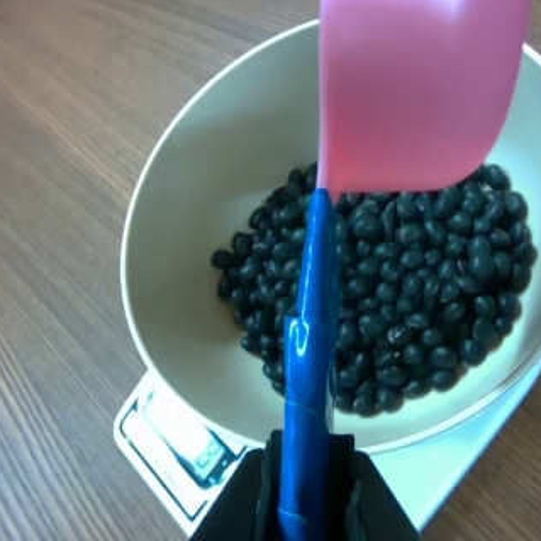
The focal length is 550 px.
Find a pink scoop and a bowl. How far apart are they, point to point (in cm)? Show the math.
Pink scoop: pixel (423, 29), depth ~ 10.1 cm
Bowl: pixel (241, 133), depth ~ 24.5 cm
Offset across the image ~ 5.4 cm
Depth offset = 24.5 - 10.1 = 14.4 cm
Distance = sqrt(offset across the image**2 + depth offset**2) = sqrt(5.4**2 + 14.4**2) = 15.4 cm
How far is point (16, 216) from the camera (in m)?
0.41
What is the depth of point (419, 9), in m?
0.10
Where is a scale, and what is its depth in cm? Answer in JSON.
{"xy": [182, 455], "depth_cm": 26.8}
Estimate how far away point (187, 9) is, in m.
0.42
